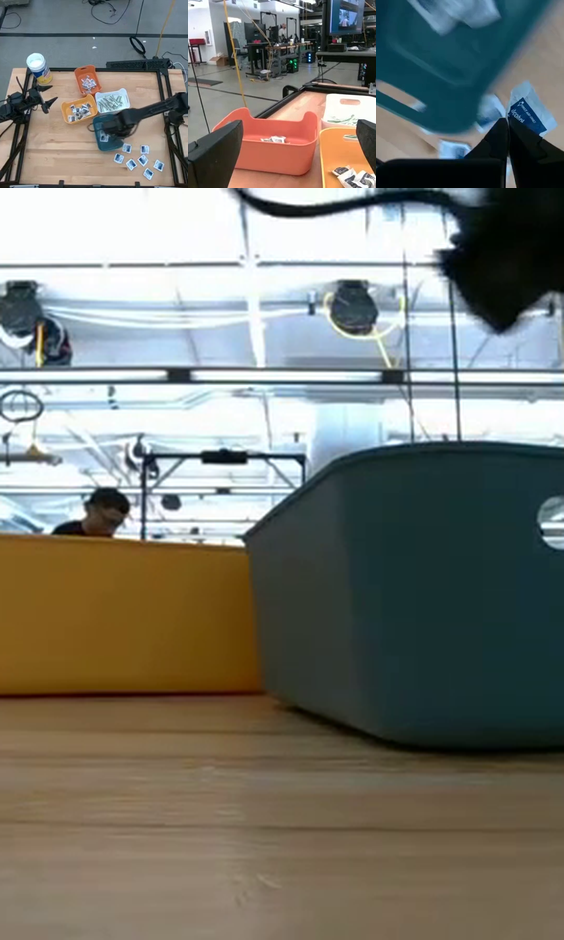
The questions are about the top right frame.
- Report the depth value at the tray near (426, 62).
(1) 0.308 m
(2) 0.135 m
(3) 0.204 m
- 3
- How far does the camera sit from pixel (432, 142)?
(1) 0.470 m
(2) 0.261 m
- 2
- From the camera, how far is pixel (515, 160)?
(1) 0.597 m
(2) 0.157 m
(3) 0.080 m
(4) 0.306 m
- 3
